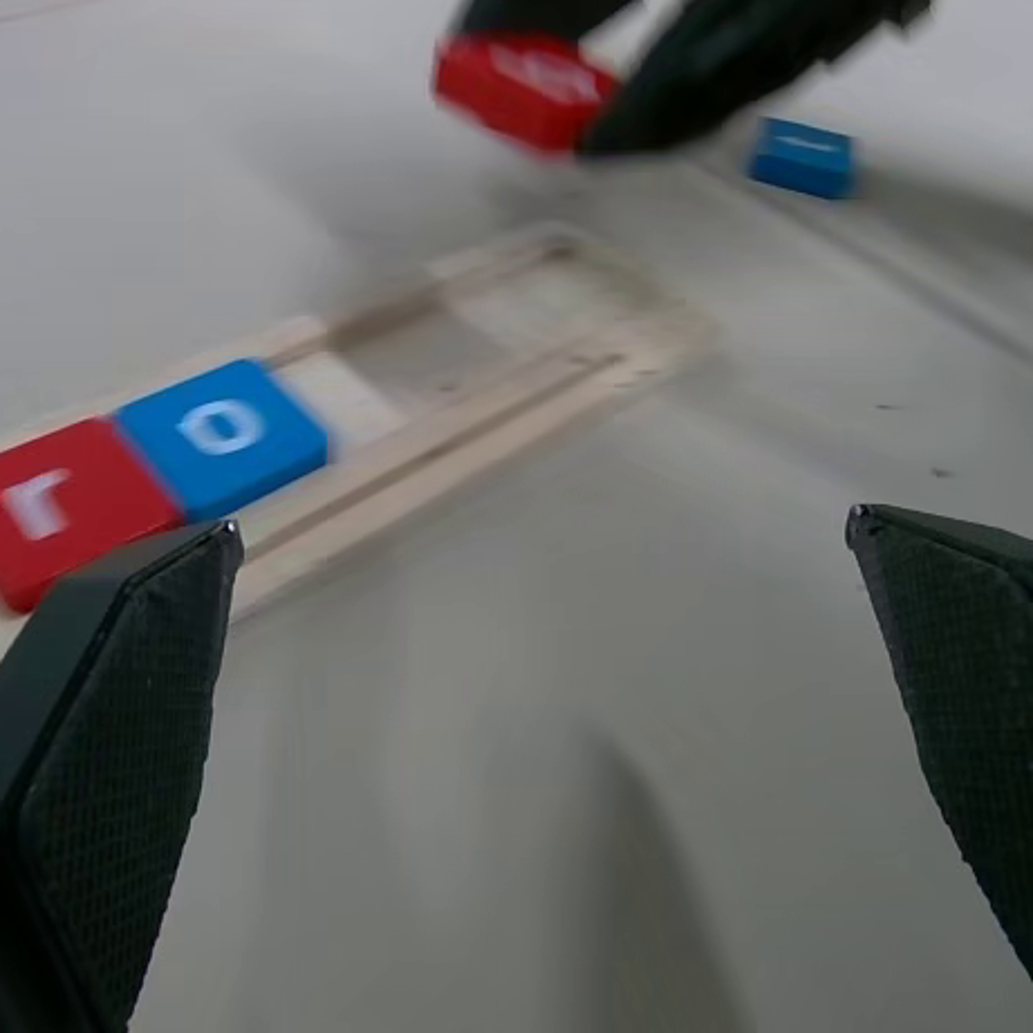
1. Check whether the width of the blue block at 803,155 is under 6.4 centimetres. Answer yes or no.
yes
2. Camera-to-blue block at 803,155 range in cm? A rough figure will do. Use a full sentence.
The z-distance from the camera to the blue block at 803,155 is 28 centimetres.
